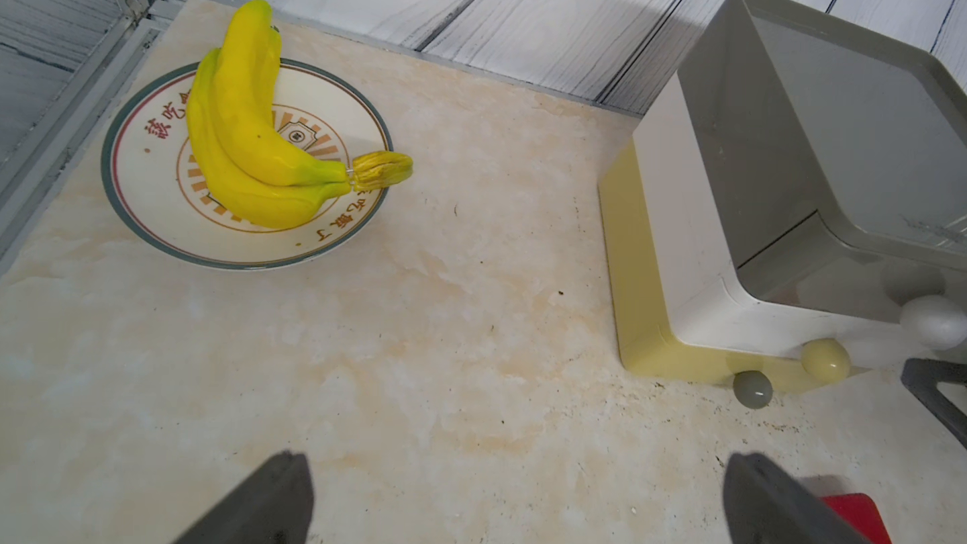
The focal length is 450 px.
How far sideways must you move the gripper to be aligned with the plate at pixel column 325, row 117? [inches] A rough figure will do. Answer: About 6 in to the left, I think.
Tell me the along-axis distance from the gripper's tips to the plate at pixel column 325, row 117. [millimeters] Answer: 330 mm from the fingertips.
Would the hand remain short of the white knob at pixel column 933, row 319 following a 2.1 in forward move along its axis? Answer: Yes.
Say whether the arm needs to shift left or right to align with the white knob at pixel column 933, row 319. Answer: Right, I think.
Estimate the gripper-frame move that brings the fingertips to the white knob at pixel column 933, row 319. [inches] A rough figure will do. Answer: You'd move 9 in to the right, 3 in down and 5 in forward.
